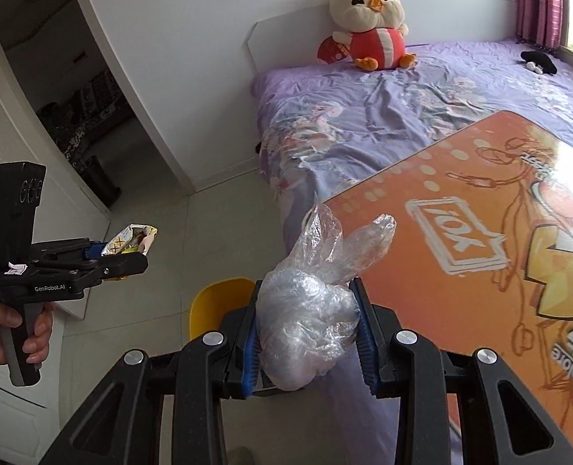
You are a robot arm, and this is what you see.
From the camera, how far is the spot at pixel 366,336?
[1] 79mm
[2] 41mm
[1]
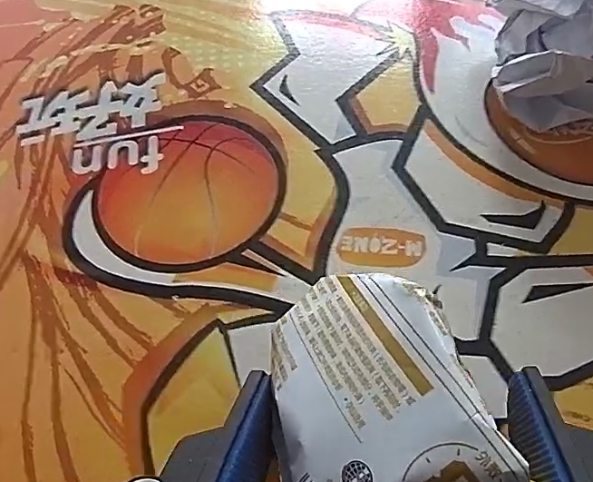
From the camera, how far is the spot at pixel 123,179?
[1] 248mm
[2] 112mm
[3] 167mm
[3]
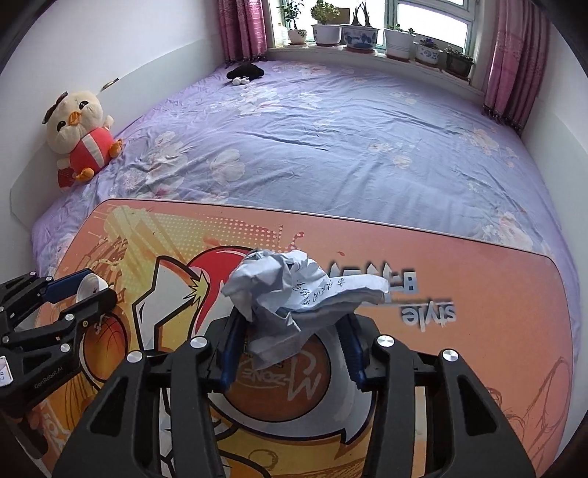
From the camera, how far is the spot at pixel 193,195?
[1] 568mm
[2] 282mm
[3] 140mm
[1]
